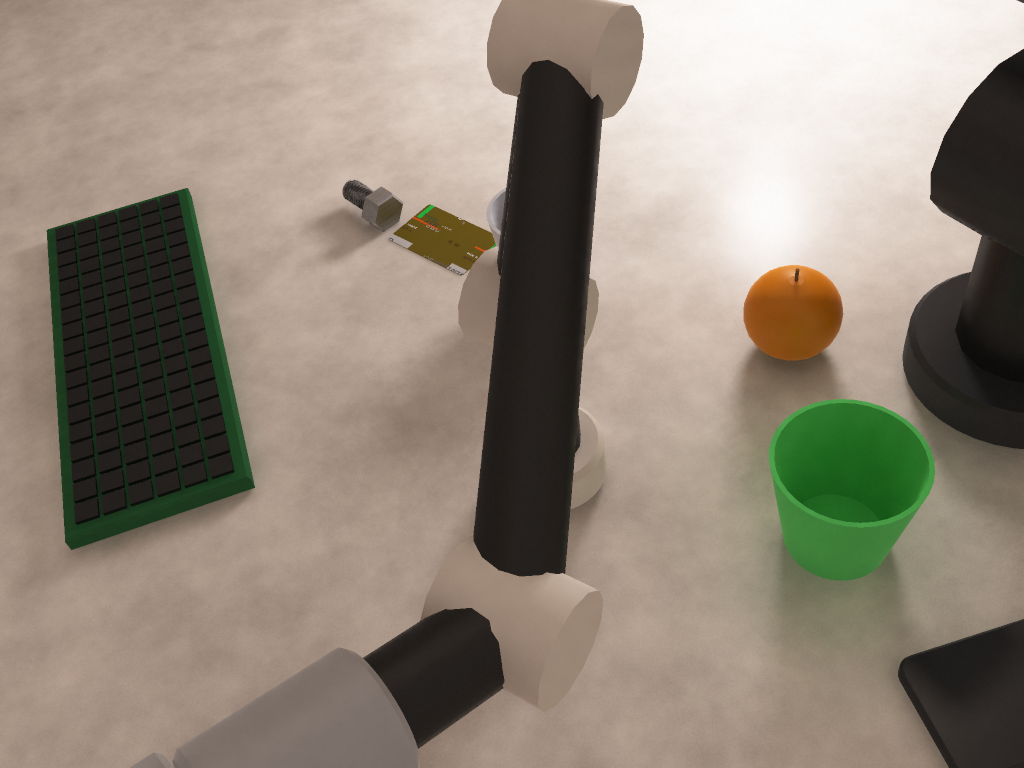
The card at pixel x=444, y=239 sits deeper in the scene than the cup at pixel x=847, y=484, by 22.4cm.
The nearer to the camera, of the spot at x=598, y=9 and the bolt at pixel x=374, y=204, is the spot at x=598, y=9.
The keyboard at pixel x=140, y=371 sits 81.3cm from the camera.
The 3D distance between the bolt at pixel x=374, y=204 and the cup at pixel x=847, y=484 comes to 45.0cm.
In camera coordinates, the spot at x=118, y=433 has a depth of 77.6cm.
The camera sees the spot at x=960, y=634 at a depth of 61.5cm.
